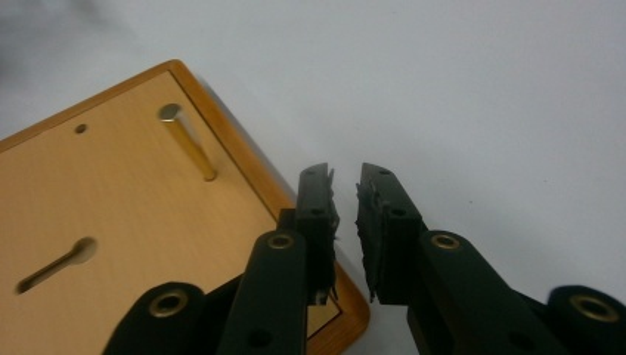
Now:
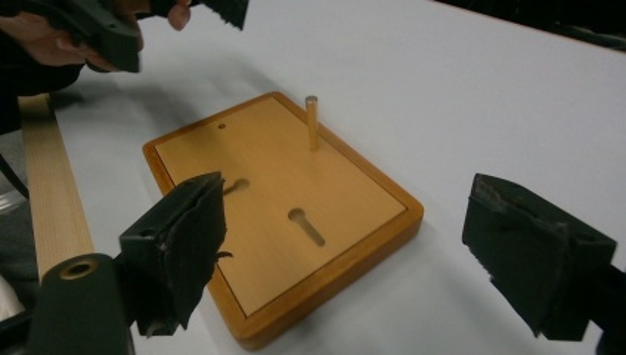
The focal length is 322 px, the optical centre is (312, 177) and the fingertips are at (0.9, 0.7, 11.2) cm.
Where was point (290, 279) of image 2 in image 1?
out of view
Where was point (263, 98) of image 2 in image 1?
[154, 73]
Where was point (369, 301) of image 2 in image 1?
out of view
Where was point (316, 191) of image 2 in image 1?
[198, 265]
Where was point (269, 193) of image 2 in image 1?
[123, 268]
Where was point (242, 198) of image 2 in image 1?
[78, 277]
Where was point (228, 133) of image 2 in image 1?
[87, 144]
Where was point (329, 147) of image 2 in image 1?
[235, 171]
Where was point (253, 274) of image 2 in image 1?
out of view
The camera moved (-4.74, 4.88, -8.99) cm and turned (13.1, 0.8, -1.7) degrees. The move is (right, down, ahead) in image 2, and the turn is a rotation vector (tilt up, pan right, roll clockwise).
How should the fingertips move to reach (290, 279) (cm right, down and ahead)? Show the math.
Same point in image 1: out of view, so can't triangulate
Estimated depth ≈ 15.7 cm
Right of the camera = (x - centre x) × depth / focal length = (290 - 312) × 15.7 / 322 = -1.1 cm
Down from the camera = (y - centre y) × depth / focal length = (279 - 177) × 15.7 / 322 = 5.0 cm
From the fingertips = (right, down, depth) - fingertips = (-1.1, 5.0, 15.7) - (0.9, 0.7, 11.2) = (-2.0, 4.3, 4.5) cm
Between the fingers? no
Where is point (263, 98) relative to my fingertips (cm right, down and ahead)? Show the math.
Same point in image 1: (154, 73)
Lens distortion: small
Without the rotation = (154, 73) rotated by (-13.1, -0.8, 1.7) degrees = (158, 145)
Shift in x = 158 - 263 = -105 px
Pixels from centre = 158 - 312 = -154 px
Depth = (focal length × move right - pixels from centre × move ahead) / shift = (322 × (-4.74) - (-154) × (-8.99)) / (-105) = (-1526.28 - 1384.46) / (-105) = -2910.74 / (-105) = 27.7 cm
Right of the camera = (x - centre x) × depth / focal length = (263 - 312) × 27.7 / 322 = -4.2 cm
Down from the camera = (y - centre y) × depth / focal length = (98 - 177) × 27.7 / 322 = -6.8 cm
From the fingertips = (right, down, depth) - fingertips = (-4.2, -6.8, 27.7) - (0.9, 0.7, 11.2) = (-5.1, -7.5, 16.5) cm
Between the fingers? no
